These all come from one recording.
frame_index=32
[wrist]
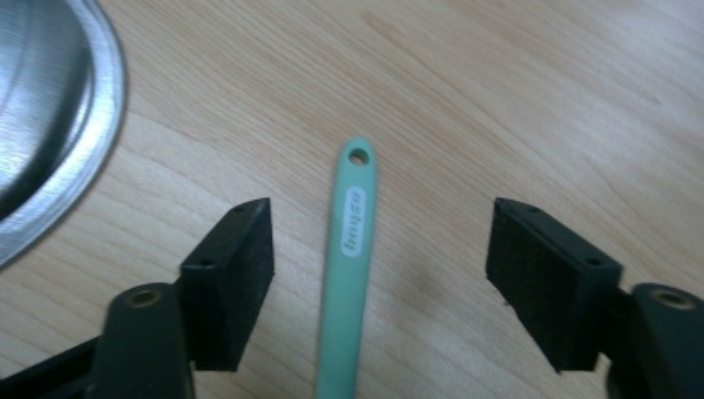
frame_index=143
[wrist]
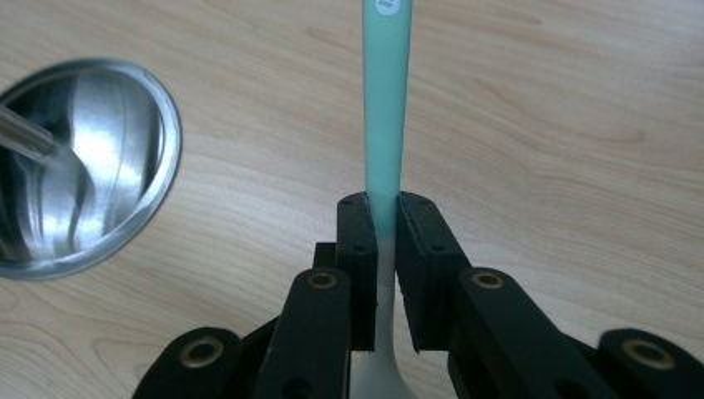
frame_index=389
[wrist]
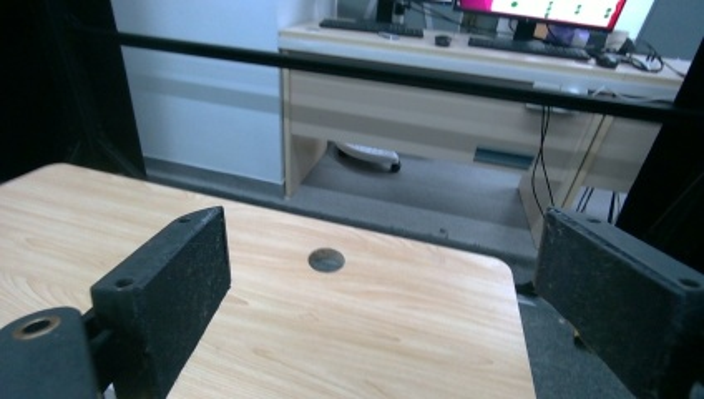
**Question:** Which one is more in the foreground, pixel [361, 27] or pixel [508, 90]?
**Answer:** pixel [508, 90]

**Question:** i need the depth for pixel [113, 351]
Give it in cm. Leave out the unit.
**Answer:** 6.2

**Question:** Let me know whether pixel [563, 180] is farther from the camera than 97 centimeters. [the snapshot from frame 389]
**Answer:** Yes.

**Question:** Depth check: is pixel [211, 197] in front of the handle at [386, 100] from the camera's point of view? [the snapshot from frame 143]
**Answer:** No.

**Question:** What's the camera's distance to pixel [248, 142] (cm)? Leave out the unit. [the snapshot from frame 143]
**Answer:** 21.8

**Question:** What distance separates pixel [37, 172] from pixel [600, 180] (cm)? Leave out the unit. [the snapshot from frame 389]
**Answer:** 164.2

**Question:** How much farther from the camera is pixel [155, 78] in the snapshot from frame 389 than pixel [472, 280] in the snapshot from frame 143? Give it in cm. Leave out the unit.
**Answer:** 153.2

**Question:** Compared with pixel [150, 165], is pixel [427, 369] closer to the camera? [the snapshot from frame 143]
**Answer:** Yes.

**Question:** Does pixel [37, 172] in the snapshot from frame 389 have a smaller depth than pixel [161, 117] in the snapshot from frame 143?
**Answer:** No.

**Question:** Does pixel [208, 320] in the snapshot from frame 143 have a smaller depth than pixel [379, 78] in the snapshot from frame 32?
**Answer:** No.

